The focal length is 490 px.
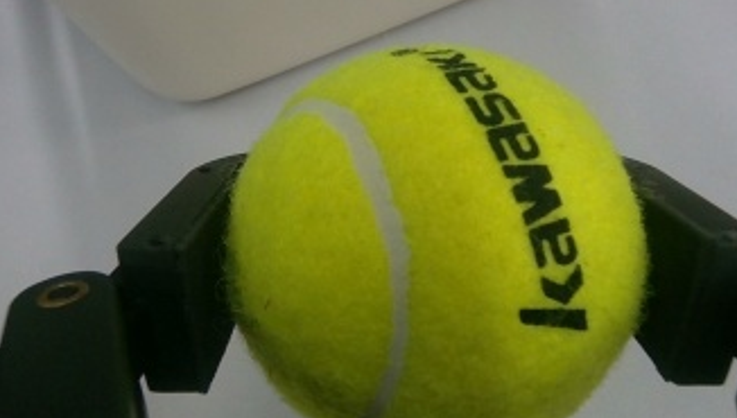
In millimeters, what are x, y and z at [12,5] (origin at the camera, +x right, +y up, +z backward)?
(-196, 112, -271)

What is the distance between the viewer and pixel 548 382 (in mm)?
63

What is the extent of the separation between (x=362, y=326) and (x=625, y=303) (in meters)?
0.037

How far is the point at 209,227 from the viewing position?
0.266ft

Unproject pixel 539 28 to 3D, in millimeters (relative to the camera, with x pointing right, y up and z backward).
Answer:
(88, 93, -247)

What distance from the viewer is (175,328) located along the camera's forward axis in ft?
0.247

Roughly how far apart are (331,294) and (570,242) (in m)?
0.032

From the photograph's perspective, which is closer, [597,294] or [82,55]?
[597,294]

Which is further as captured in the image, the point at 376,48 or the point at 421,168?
the point at 376,48

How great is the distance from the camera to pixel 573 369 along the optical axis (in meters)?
0.064

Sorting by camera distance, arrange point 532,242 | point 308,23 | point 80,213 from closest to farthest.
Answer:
point 532,242 < point 308,23 < point 80,213

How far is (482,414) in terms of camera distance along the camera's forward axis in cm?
6.4

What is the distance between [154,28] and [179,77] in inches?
1.36

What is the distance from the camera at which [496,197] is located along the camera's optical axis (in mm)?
62

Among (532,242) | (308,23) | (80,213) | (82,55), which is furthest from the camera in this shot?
(82,55)

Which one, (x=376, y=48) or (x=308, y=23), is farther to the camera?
(x=376, y=48)

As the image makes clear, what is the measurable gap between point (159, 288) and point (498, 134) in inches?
2.10

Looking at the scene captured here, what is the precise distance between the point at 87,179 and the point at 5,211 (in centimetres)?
4.0

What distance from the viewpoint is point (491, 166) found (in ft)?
0.207

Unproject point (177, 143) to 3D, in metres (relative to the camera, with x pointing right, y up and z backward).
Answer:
(-0.093, 0.032, -0.241)

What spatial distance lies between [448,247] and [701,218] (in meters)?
0.045

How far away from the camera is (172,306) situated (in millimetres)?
74

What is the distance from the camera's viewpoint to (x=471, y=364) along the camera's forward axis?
62 mm
